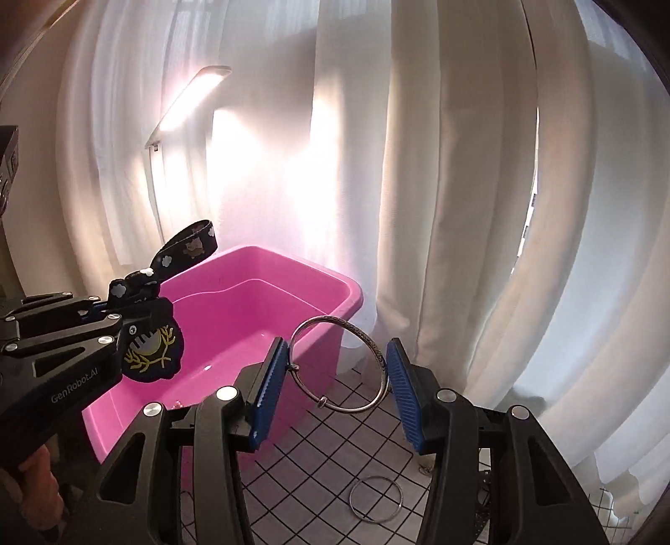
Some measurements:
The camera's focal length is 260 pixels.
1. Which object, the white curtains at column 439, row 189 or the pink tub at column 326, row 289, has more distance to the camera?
The pink tub
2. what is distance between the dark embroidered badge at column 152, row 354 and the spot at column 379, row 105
Roughly 295 mm
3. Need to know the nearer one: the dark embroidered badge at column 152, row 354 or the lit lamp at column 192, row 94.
The dark embroidered badge
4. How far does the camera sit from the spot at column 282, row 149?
Roughly 385 mm
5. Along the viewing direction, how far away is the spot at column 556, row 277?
Roughly 163 mm
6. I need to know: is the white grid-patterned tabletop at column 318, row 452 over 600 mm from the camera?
No
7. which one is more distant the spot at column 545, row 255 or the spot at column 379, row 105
The spot at column 379, row 105
